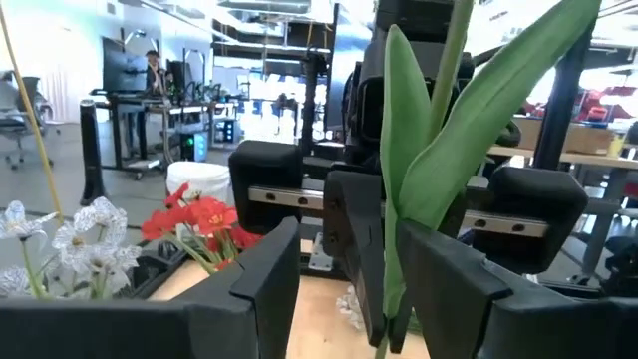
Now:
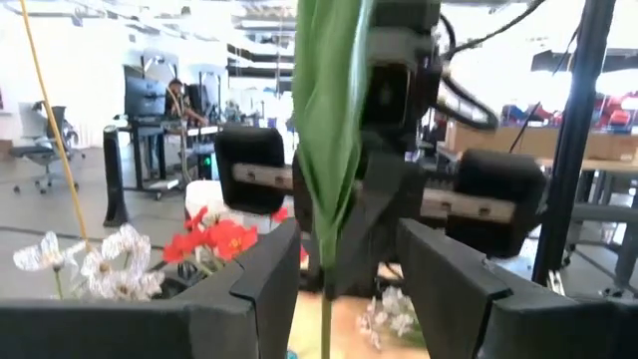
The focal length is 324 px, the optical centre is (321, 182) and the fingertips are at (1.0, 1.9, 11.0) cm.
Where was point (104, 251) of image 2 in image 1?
[76, 223]
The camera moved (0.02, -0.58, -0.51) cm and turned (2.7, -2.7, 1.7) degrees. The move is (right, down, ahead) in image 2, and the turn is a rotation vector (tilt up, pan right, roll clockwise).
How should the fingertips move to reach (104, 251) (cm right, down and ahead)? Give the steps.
In image 1: (76, 223)
Lens distortion: small
Without the rotation = (76, 223) rotated by (-2.7, 2.7, -1.7) degrees = (99, 244)
Shift in y = 244 - 251 = -7 px, too small to triangulate
Depth by eye: about 20.3 cm
Right of the camera: about -13.8 cm
Down from the camera: about 4.4 cm
From the fingertips = (right, down, depth) - fingertips = (-13.8, 4.4, 20.3) - (1.0, 1.9, 11.0) = (-14.8, 2.5, 9.3) cm
Would the fingertips close on that exact spot? no
